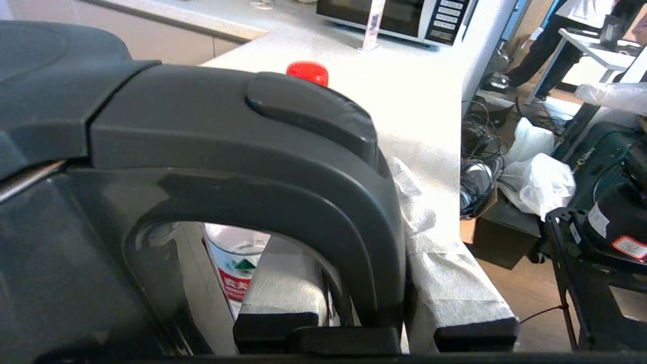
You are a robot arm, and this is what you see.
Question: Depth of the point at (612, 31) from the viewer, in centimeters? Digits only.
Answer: 216.7

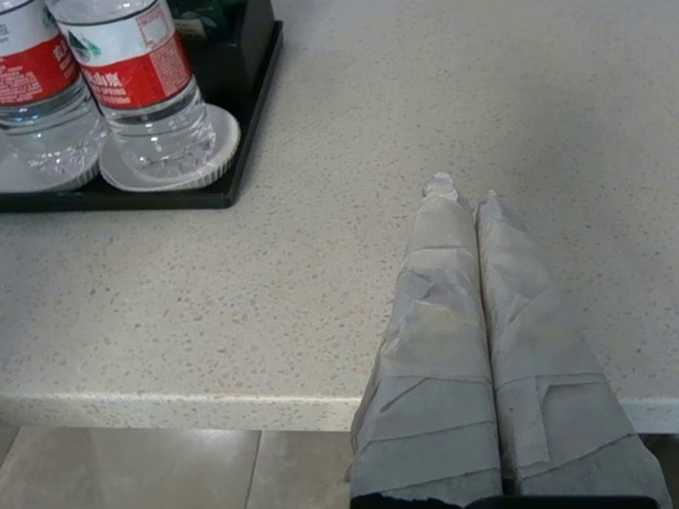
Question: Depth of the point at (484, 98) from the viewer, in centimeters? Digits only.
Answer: 42.3

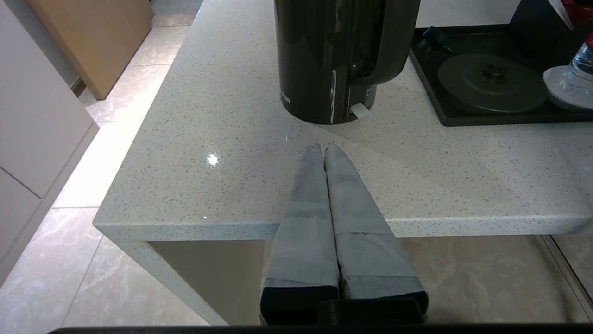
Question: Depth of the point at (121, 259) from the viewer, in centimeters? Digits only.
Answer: 134.2

